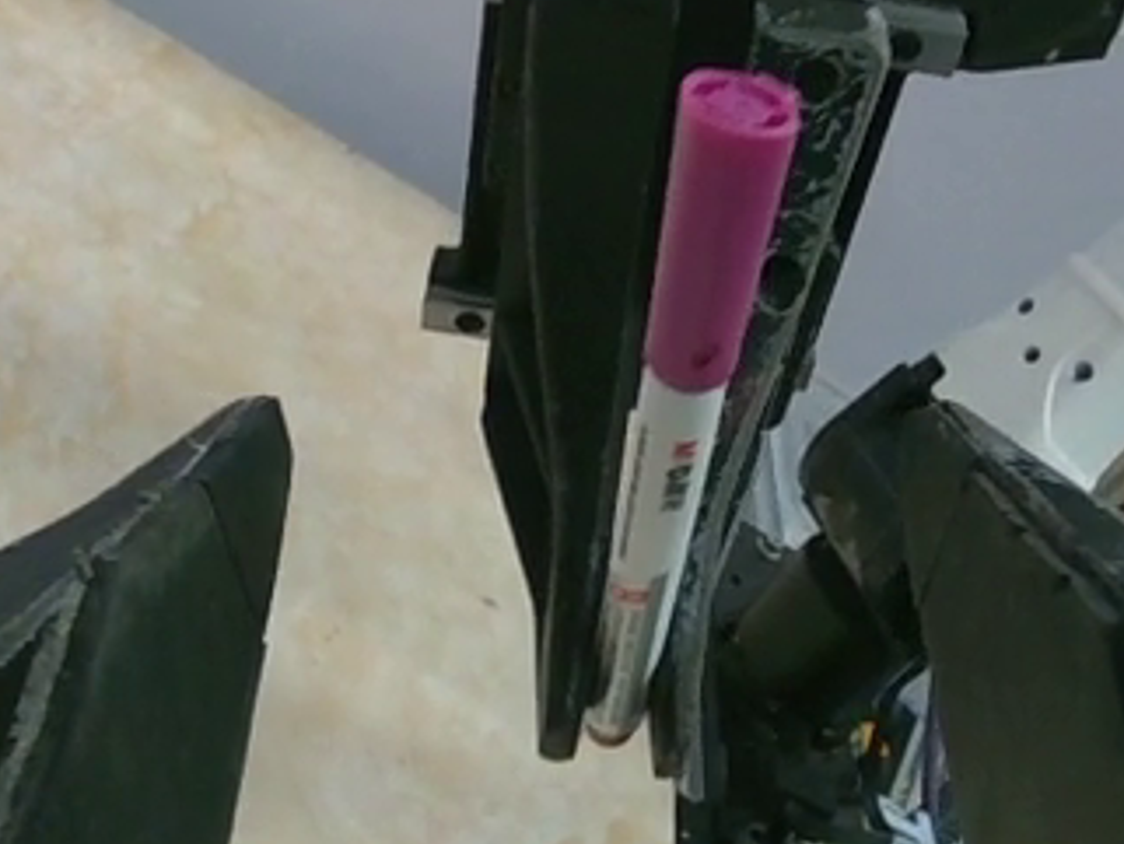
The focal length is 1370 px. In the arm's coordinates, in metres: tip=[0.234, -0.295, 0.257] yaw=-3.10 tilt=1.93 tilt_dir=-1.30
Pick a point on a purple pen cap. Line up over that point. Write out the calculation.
Purple pen cap: pixel (737, 120)
Spot straight below the gripper: below the image
Gap right in the image ≈ -0.008 m
Gap up in the image ≈ -0.004 m
Image right, in the arm's axes = (cos(yaw), sin(yaw)) = (cos(-3.10), sin(-3.10)) = (-0.999, -0.042)
Image up, in the arm's axes = (-sin(yaw), cos(yaw)) = (0.042, -0.999)
Move = gap right * image right + gap up * image up = -0.008 * (-0.999, -0.042) + (-0.004) * (0.042, -0.999) = (0.008, 0.004) m
Goal = tip + move = (0.234, -0.295) + (0.008, 0.004) = (0.242, -0.291) m
Length of the move = sqrt(0.008^2 + 0.004^2) = 0.009 m
Lined up before the move (within 0.02 m)? 0.009 < 0.02, so yes
